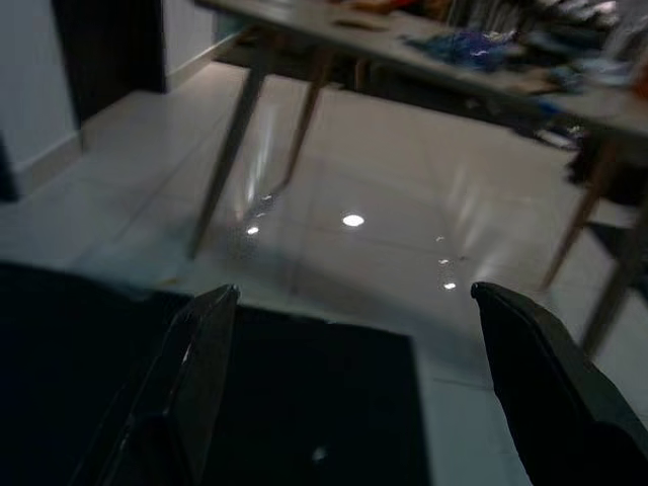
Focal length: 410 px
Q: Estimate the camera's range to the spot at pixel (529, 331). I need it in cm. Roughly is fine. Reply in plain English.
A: That's 8 cm.
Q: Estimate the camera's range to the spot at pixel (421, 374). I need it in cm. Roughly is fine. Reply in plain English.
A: That's 101 cm.
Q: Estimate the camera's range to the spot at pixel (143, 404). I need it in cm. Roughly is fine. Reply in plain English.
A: That's 7 cm.
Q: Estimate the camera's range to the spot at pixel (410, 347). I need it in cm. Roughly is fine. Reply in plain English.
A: That's 107 cm.
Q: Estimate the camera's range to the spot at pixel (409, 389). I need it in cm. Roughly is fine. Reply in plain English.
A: That's 97 cm.
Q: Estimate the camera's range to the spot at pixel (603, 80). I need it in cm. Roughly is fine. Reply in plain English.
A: That's 91 cm.
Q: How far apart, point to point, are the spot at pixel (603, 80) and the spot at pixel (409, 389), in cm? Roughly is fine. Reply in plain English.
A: About 83 cm apart.
